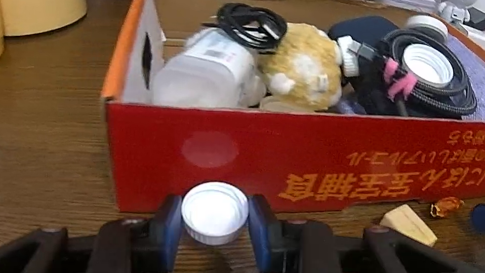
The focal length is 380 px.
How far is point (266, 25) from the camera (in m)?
0.24
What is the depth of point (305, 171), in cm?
18.4
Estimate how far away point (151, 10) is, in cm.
32.7
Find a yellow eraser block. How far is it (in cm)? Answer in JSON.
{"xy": [401, 219], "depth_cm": 19.3}
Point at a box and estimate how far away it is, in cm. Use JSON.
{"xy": [308, 161], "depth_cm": 18.0}
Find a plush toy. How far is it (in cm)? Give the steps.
Pixel: (302, 72)
Edges: (279, 45), (337, 101)
Apparent size = √((337 − 279)² + (101 − 45)²) = 81 px
Actual size ≈ 5.6 cm
Distance from the camera = focal length × actual size ÷ apparent size = 380 × 5.6 ÷ 81 = 26.3 cm
